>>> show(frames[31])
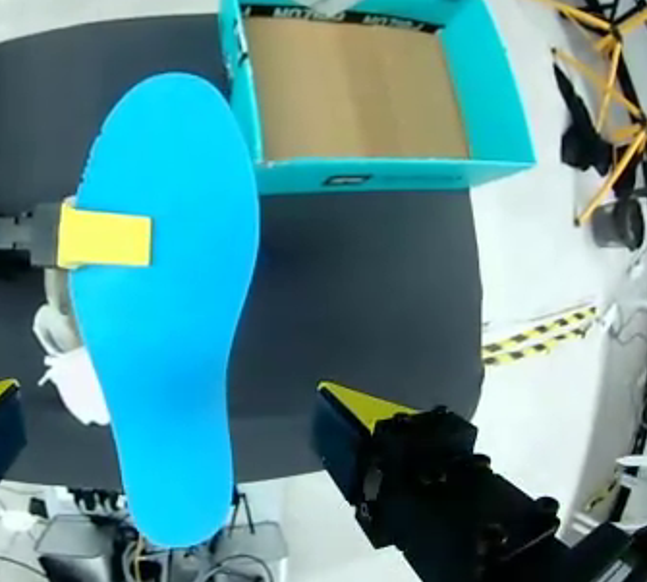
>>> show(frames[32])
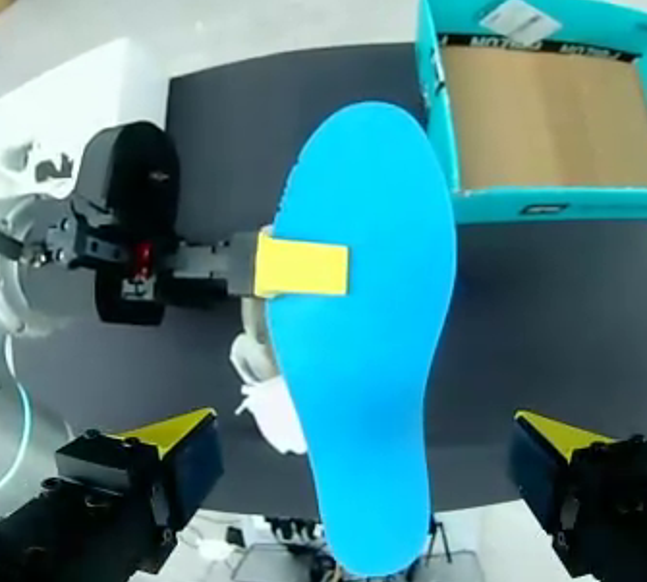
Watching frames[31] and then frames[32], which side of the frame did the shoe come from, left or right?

Left

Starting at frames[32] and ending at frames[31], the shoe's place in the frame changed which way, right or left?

Left

